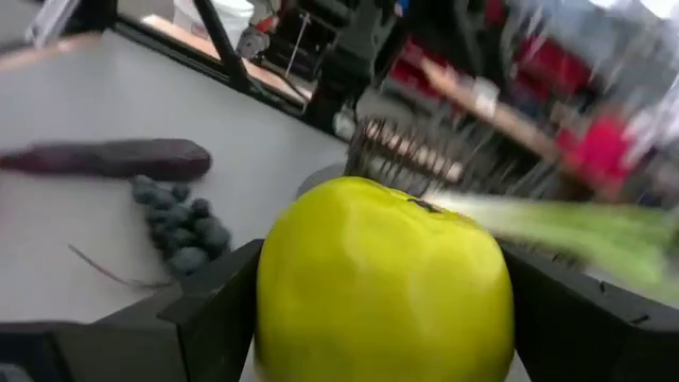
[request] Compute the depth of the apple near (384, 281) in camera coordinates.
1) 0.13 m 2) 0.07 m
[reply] 2)
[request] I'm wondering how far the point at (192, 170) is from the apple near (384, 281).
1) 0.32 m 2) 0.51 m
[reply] 1)
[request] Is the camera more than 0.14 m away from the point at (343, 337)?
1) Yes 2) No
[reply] 2)
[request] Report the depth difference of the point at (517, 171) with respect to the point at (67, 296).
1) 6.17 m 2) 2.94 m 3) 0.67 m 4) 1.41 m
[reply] 2)
